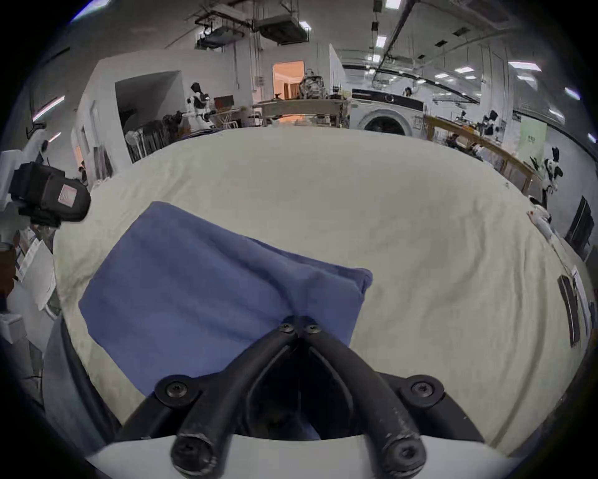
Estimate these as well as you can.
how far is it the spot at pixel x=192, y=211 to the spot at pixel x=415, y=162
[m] 0.52 metres
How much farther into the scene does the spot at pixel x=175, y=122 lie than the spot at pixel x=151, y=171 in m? 2.54 metres
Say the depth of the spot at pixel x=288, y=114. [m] 1.40 metres
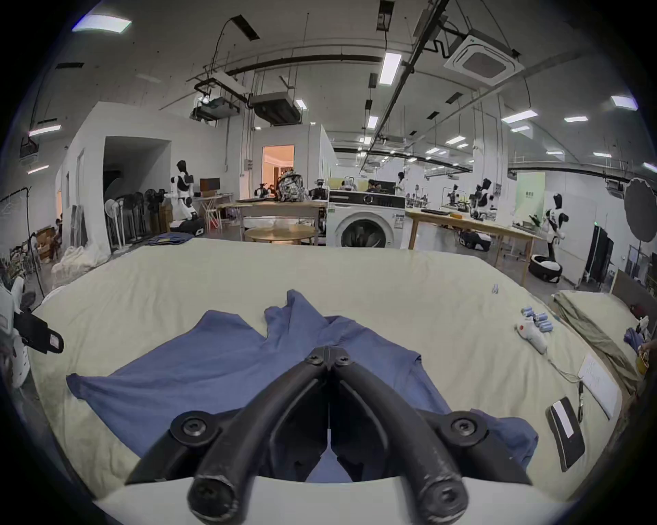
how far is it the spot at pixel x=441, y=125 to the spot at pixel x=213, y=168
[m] 8.74 metres
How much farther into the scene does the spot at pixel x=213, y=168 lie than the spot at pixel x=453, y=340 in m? 4.53 metres
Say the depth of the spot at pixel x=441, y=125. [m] 5.85 metres
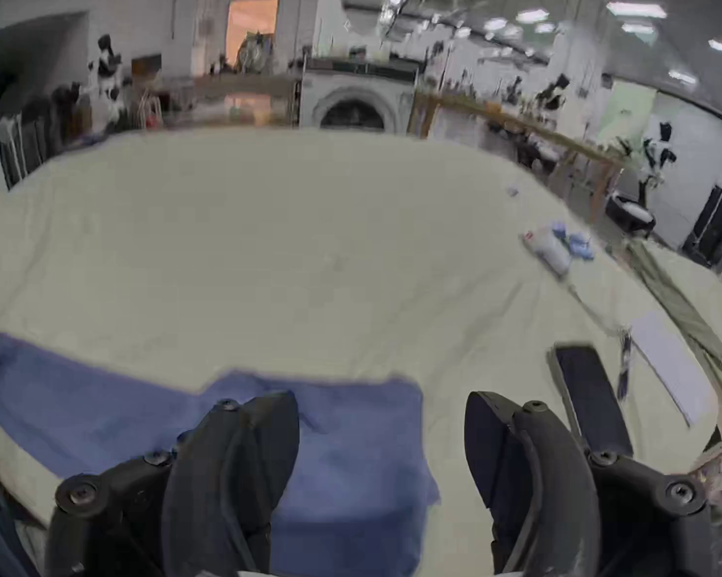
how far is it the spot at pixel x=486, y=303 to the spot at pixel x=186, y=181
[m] 0.62 metres
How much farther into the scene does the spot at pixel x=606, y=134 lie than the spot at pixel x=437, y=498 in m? 2.75 metres
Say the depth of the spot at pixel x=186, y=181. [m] 0.50 metres
